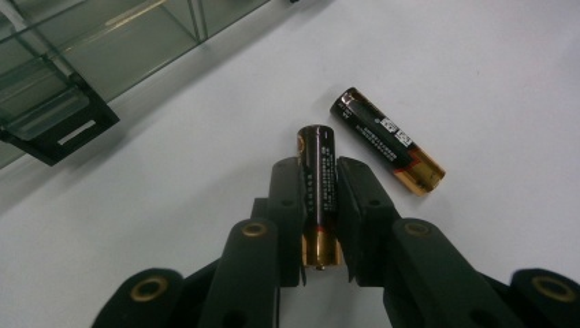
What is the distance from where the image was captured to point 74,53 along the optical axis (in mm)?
85

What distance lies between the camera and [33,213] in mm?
101

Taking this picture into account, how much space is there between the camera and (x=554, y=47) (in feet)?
0.524

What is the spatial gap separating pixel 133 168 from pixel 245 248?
70mm

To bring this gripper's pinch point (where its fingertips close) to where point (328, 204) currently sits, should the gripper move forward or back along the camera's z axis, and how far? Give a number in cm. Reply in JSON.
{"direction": "back", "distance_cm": 2.6}

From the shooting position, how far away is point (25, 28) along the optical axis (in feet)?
0.240

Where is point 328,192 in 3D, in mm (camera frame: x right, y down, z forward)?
(12, 8, 89)

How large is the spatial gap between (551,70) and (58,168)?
0.761ft

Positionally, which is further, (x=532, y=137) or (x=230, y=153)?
(x=532, y=137)

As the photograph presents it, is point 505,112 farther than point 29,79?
Yes

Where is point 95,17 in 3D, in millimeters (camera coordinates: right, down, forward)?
(-54, -41, 82)

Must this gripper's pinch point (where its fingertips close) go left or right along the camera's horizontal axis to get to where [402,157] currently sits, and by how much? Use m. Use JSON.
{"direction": "right", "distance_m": 0.033}

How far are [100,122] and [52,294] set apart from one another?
58 millimetres

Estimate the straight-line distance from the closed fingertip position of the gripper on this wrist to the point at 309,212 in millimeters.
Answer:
27

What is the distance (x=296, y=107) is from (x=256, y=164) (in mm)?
31

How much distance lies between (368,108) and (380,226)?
0.060m

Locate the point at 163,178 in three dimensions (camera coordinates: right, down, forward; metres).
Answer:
(-0.047, 0.005, 0.111)

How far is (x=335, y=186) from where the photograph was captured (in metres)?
0.090

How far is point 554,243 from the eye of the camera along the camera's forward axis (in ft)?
0.410

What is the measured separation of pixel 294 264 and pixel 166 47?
95 millimetres

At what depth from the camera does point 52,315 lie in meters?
0.093

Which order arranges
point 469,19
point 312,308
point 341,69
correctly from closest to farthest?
point 312,308, point 341,69, point 469,19

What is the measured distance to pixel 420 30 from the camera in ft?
0.492

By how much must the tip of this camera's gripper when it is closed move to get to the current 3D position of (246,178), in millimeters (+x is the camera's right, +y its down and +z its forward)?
(-26, -2, 1)

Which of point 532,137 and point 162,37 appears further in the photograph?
point 532,137

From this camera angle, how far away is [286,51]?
0.443 feet

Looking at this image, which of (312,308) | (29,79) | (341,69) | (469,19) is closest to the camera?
(29,79)
